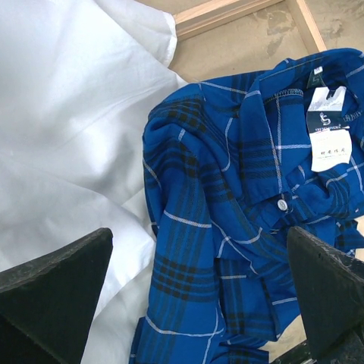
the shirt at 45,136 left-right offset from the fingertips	143 millimeters to the left
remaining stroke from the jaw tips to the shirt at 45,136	128 millimeters
